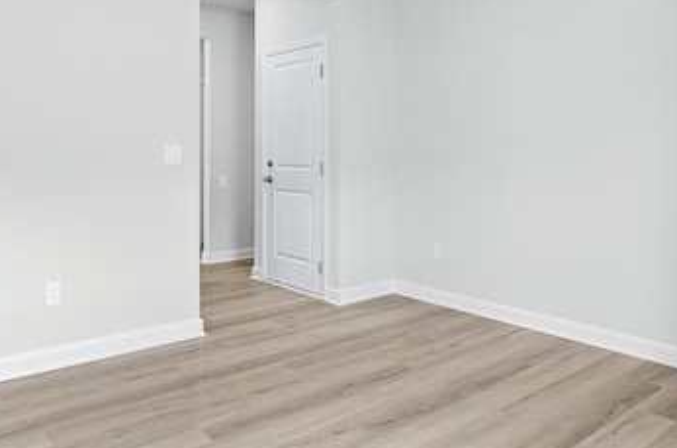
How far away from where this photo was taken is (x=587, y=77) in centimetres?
364

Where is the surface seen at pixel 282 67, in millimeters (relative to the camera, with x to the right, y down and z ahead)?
(-489, -1373, 5108)

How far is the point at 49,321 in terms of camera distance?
3.31m

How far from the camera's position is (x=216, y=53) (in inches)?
246

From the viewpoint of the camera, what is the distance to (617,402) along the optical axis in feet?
9.72

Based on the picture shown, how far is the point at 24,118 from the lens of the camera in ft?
10.1

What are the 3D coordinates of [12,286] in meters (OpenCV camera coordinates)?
(-1.70, 0.32, 3.16)

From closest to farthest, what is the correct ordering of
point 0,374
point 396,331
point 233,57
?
point 0,374, point 396,331, point 233,57

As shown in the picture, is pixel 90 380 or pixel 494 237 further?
pixel 494 237

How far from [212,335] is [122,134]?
1397 mm

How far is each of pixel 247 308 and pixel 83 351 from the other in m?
1.41

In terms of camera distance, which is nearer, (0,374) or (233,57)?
(0,374)

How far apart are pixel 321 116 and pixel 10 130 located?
2340 mm

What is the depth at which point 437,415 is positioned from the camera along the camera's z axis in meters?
2.81

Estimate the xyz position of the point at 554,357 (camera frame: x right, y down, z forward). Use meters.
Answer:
(1.23, 0.74, 3.58)

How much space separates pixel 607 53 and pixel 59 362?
3591 millimetres

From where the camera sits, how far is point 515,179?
4106 mm

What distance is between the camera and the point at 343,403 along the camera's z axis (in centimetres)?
292

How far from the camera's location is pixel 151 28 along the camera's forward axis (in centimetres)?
348

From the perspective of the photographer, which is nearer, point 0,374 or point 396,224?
point 0,374

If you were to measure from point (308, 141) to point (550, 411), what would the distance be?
2837 millimetres

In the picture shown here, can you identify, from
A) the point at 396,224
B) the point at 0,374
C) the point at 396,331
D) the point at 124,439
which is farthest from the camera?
the point at 396,224

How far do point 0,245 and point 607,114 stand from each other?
3476 millimetres
